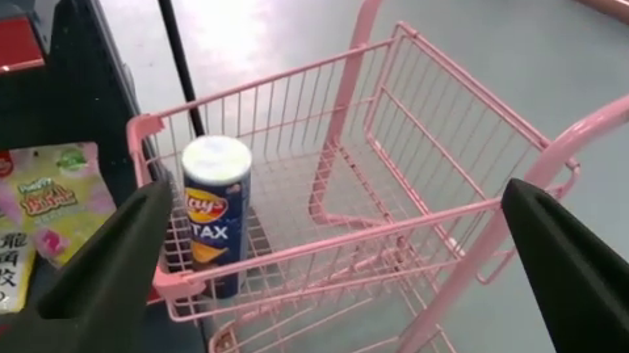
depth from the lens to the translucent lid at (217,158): 16 inches
